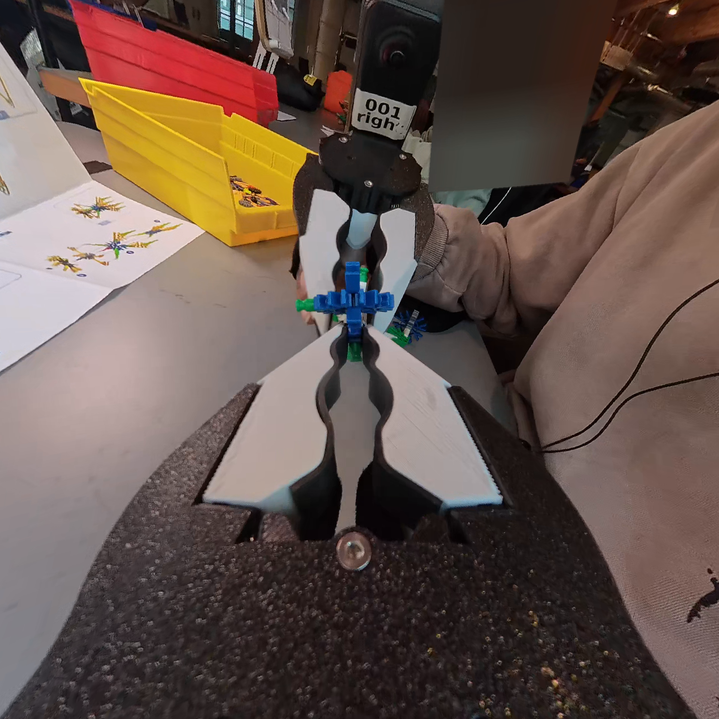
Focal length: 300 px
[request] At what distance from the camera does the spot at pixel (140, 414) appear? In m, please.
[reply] That's 0.198 m.
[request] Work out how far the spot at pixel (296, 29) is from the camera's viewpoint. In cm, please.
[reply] It's roughly 498.6 cm from the lens.
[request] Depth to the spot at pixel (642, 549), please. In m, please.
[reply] 0.172 m, roughly.
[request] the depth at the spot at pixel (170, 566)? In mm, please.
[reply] Around 53 mm.
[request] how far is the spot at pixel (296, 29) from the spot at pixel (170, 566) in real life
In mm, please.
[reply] Somewhere around 7451 mm.
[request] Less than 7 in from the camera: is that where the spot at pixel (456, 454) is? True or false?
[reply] True.
